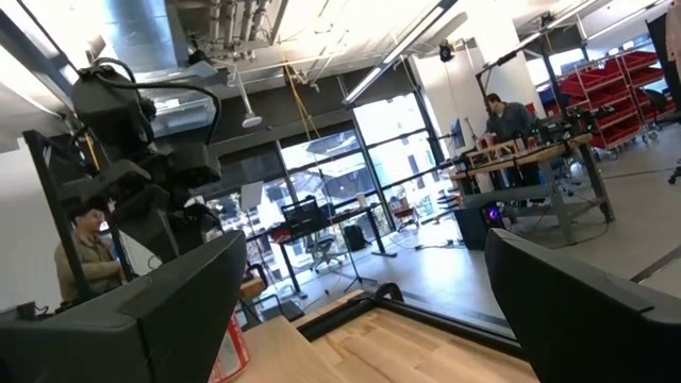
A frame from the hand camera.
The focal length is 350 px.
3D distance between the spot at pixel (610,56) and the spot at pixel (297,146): 4.21m
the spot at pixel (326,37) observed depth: 4.02m
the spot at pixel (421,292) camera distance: 2.97m
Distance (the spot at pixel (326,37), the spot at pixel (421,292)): 2.97m
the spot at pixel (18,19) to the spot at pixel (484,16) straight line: 4.67m
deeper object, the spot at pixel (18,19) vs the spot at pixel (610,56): the spot at pixel (610,56)
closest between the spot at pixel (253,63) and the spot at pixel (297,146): the spot at pixel (253,63)
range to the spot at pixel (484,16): 4.47m
